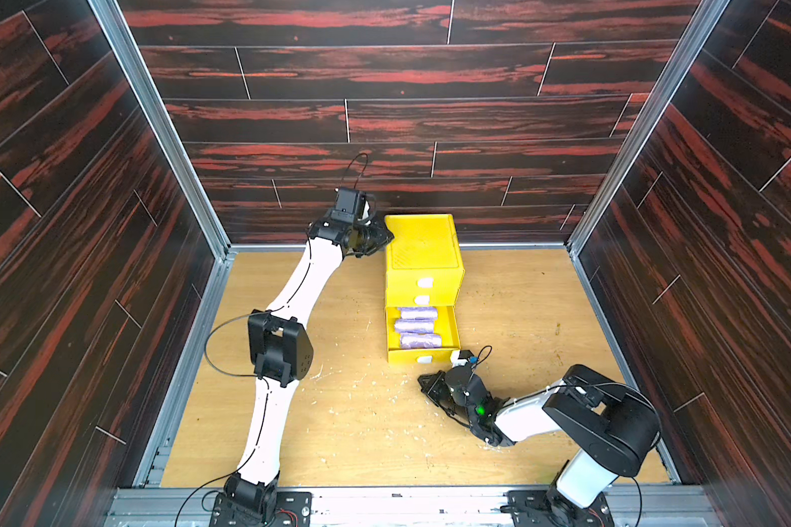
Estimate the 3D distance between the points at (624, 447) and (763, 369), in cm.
41.8
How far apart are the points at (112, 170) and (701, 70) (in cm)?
125.6
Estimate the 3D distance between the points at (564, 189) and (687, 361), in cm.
54.7
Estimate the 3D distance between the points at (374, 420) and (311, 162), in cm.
68.9
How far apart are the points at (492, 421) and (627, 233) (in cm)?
68.7
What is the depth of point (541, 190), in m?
1.090
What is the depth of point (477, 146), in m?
0.971
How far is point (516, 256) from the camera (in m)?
1.215
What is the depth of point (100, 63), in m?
0.739
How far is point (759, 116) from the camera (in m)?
0.649
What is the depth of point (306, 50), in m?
0.789
